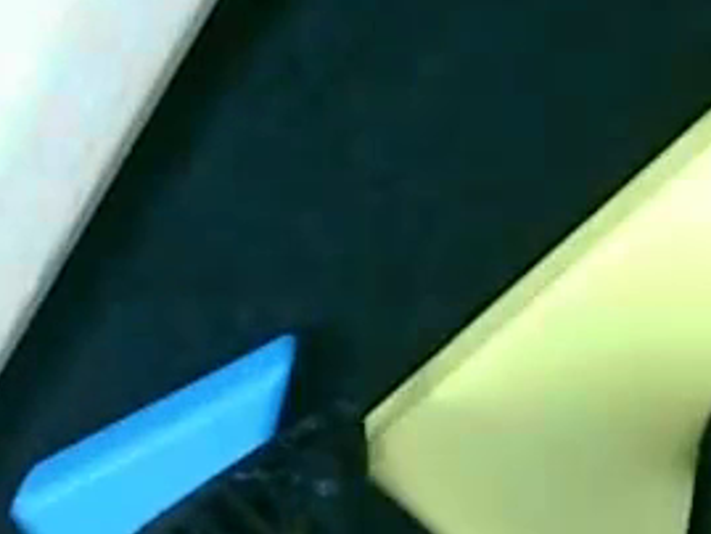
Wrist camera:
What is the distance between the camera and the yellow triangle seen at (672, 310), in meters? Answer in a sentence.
The estimated depth of the yellow triangle seen at (672, 310) from the camera is 0.126 m.
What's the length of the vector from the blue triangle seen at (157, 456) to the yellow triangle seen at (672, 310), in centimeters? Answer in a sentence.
Going straight from the blue triangle seen at (157, 456) to the yellow triangle seen at (672, 310) covers 5.7 cm.
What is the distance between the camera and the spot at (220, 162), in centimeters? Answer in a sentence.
The spot at (220, 162) has a depth from the camera of 12.2 cm.
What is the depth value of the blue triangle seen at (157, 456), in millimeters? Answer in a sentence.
The camera sees the blue triangle seen at (157, 456) at a depth of 130 mm.
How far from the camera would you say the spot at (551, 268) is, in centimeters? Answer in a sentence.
The estimated depth of the spot at (551, 268) from the camera is 12.4 cm.
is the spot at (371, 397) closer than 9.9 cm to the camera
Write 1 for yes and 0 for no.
0
